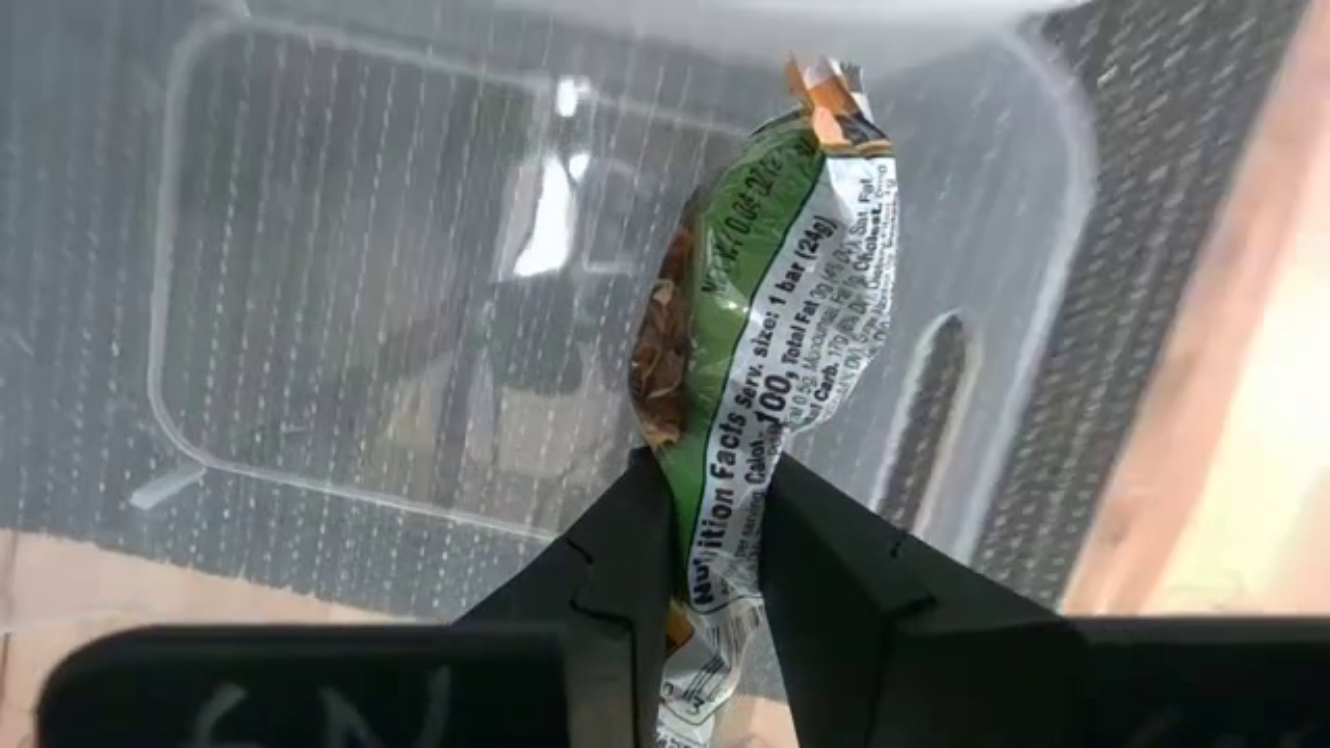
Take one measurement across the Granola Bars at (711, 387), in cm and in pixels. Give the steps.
Actual size ~ 2.6 cm
Opposite edges: (633, 355), (809, 428)
Size in the image = sqrt((809 - 633)**2 + (428 - 355)**2) = 191 px
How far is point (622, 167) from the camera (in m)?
0.172
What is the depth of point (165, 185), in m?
0.173
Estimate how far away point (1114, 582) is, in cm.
19.7
